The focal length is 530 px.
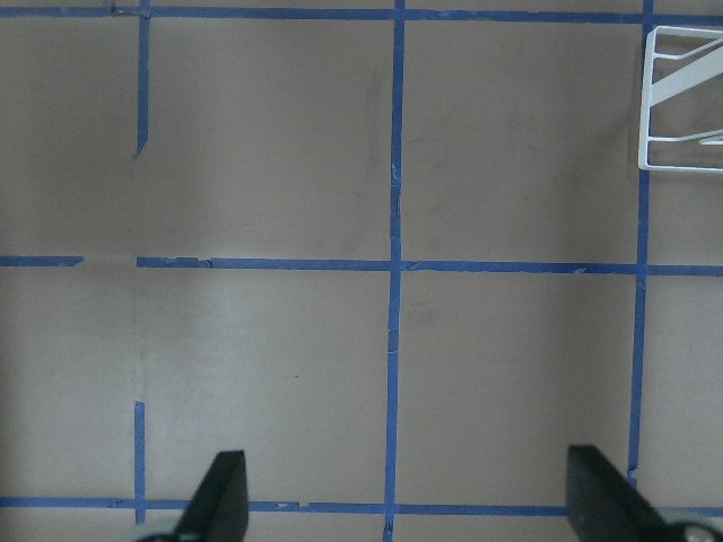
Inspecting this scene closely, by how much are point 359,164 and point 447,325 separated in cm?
17.7

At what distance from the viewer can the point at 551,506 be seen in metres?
0.516

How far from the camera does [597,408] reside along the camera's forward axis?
1.679 feet

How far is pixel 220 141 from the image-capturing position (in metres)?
0.502

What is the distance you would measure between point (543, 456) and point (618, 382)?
0.337 feet

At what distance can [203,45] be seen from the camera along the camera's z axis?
1.633 ft

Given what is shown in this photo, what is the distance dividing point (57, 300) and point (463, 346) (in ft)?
1.303

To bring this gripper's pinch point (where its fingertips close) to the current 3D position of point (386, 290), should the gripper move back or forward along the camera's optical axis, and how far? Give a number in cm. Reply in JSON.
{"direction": "forward", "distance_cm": 34.8}

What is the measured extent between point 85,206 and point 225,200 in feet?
0.444

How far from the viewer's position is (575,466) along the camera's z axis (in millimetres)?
138

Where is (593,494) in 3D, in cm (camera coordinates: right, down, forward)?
(5.6, 5.4, 12.7)

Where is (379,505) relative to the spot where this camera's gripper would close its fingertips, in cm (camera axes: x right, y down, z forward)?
(0.3, 17.3, 35.7)

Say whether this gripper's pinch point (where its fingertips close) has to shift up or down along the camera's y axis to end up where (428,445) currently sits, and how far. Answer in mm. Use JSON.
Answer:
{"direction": "down", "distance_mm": 113}

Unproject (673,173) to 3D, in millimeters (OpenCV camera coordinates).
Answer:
(296, -94, 501)

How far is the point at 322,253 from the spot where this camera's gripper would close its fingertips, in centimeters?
35.8

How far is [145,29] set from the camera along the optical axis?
19.58 inches

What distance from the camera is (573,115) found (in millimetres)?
499

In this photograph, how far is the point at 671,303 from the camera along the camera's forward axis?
19.95 inches

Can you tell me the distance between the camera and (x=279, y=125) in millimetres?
501

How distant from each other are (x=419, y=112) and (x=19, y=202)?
0.395 metres

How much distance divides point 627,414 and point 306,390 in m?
0.314

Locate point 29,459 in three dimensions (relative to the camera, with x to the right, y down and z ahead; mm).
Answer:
(-330, 186, 517)
